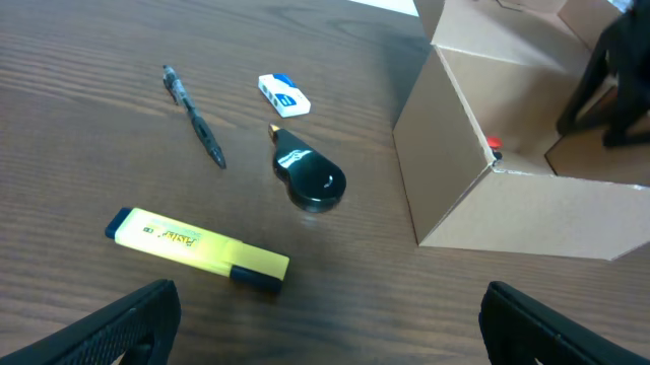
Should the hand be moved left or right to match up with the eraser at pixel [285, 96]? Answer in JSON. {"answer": "left"}
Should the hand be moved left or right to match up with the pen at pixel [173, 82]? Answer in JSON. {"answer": "left"}
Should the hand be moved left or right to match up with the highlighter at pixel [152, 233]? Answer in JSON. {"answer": "left"}
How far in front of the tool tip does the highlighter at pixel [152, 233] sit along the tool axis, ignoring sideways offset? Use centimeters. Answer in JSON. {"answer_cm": 10.0}
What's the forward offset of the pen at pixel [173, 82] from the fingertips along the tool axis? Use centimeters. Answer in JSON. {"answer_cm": 24.6}
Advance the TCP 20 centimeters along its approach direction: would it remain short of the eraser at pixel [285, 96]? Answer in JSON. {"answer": true}
